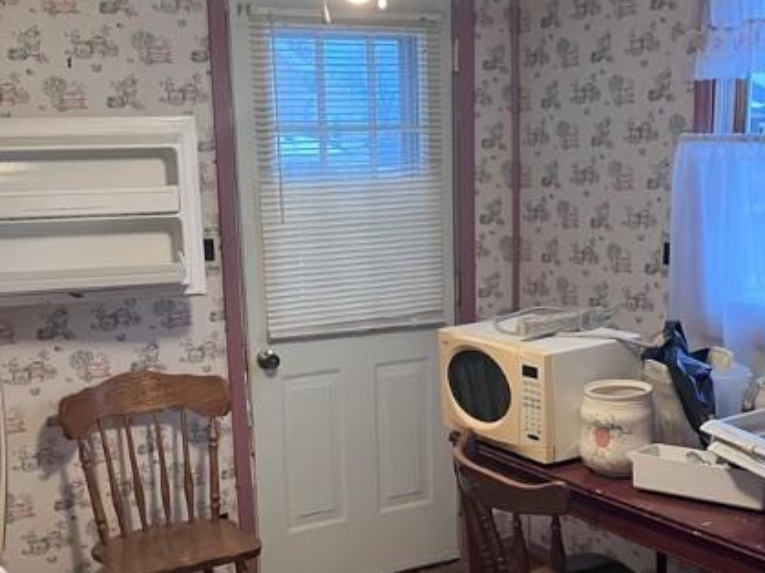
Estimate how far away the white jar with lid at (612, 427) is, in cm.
283.6
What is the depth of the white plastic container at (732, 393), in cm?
294.9
